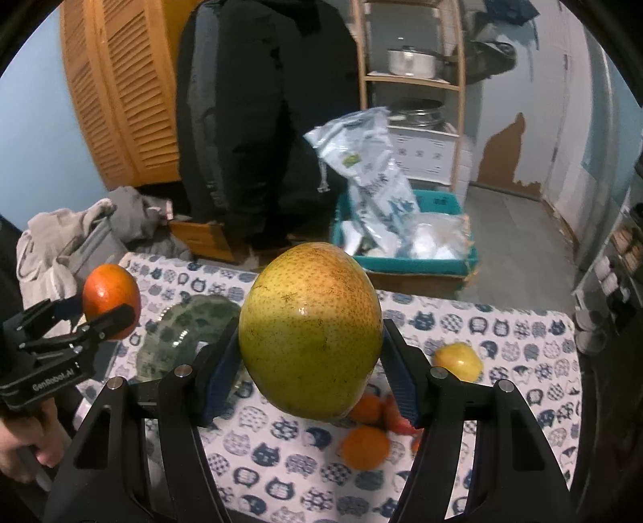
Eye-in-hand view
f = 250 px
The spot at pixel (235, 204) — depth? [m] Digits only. 0.618
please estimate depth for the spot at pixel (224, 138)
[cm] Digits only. 50.4
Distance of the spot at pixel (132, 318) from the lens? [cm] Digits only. 15.3
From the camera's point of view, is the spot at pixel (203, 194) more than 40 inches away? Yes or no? No.
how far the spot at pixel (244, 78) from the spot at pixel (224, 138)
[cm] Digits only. 15.3
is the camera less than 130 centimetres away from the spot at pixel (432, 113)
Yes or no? Yes.
